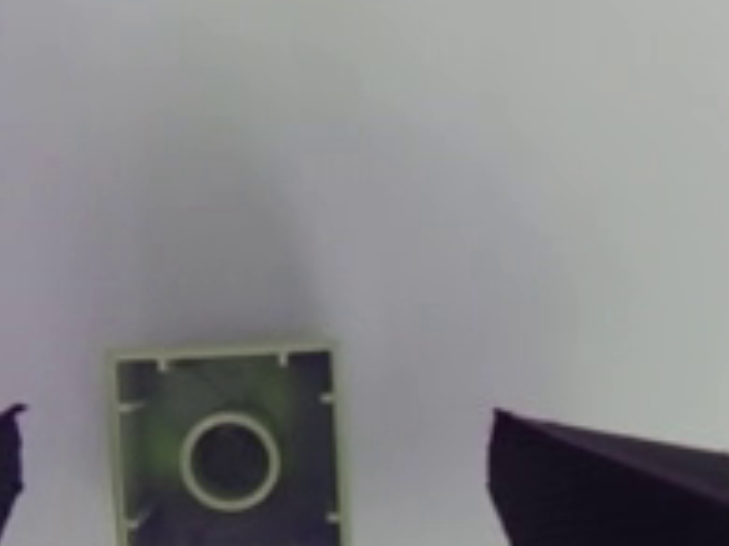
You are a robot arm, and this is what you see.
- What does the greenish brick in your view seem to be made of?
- It seems to be made of plastic.
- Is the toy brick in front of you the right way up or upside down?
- Upside down, hollow side showing
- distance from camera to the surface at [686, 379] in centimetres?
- 13.6 centimeters.
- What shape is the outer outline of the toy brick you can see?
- Its outline looks square.
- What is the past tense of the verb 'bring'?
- Brought
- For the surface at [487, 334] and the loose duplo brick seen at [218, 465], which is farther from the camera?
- The surface at [487, 334].
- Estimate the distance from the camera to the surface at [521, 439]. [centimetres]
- 10.5 centimeters.
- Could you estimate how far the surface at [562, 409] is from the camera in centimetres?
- 13.5 centimeters.
